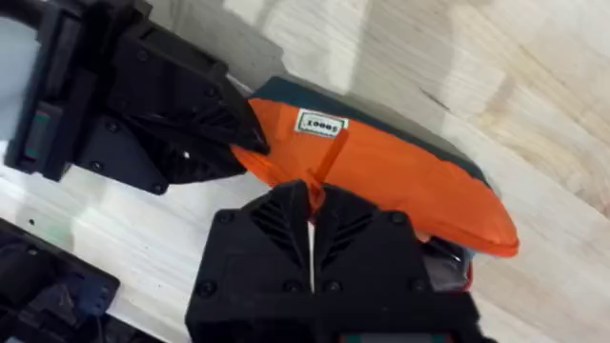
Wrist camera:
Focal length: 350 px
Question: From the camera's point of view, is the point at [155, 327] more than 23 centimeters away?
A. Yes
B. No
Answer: A

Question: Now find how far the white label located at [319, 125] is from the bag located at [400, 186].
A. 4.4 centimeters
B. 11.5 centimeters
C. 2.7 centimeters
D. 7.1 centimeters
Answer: D

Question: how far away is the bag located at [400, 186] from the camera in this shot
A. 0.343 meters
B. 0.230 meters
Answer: B

